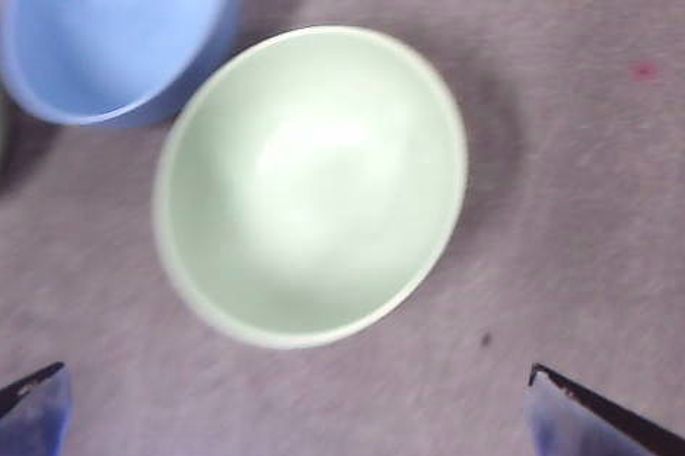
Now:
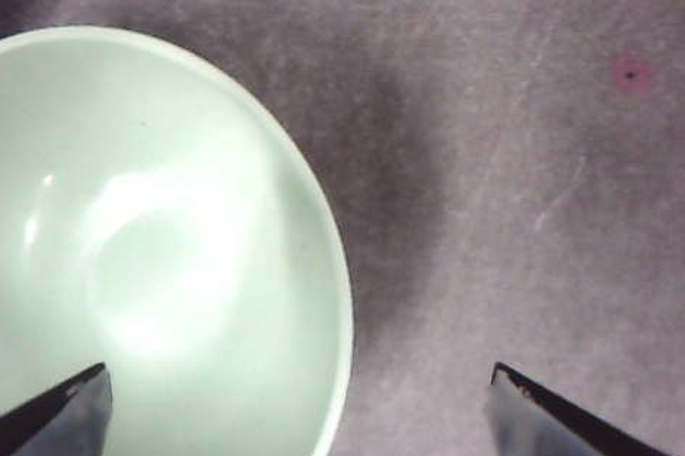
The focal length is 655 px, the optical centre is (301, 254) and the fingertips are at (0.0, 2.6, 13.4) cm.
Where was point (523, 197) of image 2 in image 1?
[574, 144]
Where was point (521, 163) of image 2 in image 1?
[573, 124]
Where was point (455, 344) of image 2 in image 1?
[527, 237]
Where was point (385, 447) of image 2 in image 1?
[475, 306]
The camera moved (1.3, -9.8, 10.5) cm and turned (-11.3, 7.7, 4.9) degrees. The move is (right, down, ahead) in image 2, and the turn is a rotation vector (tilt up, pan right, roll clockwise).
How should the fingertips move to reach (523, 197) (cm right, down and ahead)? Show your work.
Match in image 1: (574, 144)
Lens distortion: small
With the camera's turn undone = (574, 144) rotated by (11.3, -7.7, -4.9) degrees = (472, -7)
Parallax in y = -7 - 197 = -204 px
Pixels from centre = -7 - 254 = -261 px
Depth = (focal length * move down - pixels from centre * move ahead) / parallax = (655 * (-9.8) - (-261) * 10.5) / (-204) = (-6419 - (-2740.5)) / (-204) = -3678.5 / (-204) = 18.0 cm
Right of the camera = (x - centre x) * depth / focal length = (523 - 301) * 18.0 / 655 = 6.1 cm
Down from the camera = (y - centre y) * depth / focal length = (197 - 254) * 18.0 / 655 = -1.6 cm
Offset = (right, down, depth) - fingertips = (6.1, -1.6, 18.0) - (0.0, 2.6, 13.4) = (6.1, -4.2, 4.6) cm
Between the fingers? no
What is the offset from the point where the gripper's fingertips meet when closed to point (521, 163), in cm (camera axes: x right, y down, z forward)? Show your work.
Match in image 1: (573, 124)
Lens distortion: small
With the camera's turn undone = (573, 124) rotated by (11.3, -7.7, -4.9) degrees = (470, -28)
Parallax in y = -28 - 163 = -191 px
Pixels from centre = -28 - 254 = -282 px
Depth = (focal length * move down - pixels from centre * move ahead) / parallax = (655 * (-9.8) - (-282) * 10.5) / (-191) = (-6419 - (-2961)) / (-191) = -3458 / (-191) = 18.1 cm
Right of the camera = (x - centre x) * depth / focal length = (521 - 301) * 18.1 / 655 = 6.1 cm
Down from the camera = (y - centre y) * depth / focal length = (163 - 254) * 18.1 / 655 = -2.5 cm
Offset = (right, down, depth) - fingertips = (6.1, -2.5, 18.1) - (0.0, 2.6, 13.4) = (6.1, -5.1, 4.7) cm
Between the fingers? no
